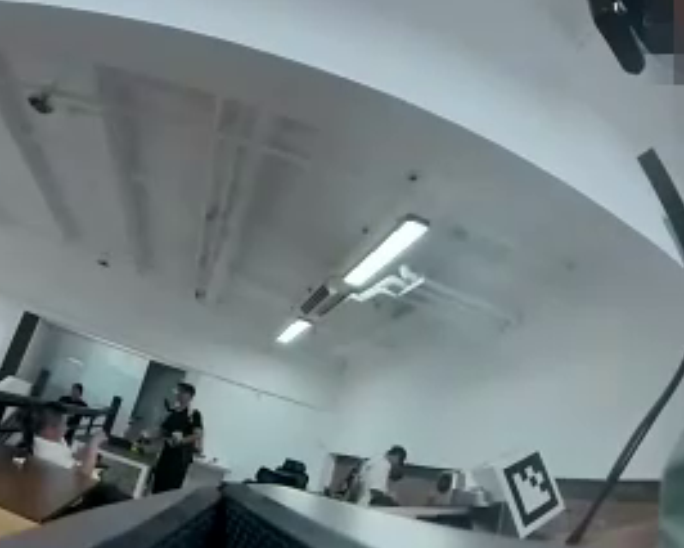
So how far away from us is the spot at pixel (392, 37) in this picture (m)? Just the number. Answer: 1.21
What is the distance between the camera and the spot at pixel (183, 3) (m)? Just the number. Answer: 0.96
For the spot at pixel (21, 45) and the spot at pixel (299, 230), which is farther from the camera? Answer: spot at pixel (299, 230)
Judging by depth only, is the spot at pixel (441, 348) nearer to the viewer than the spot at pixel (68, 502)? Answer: No.
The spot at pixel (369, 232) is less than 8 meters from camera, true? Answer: Yes.
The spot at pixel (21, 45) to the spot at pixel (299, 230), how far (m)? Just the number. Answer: 3.32
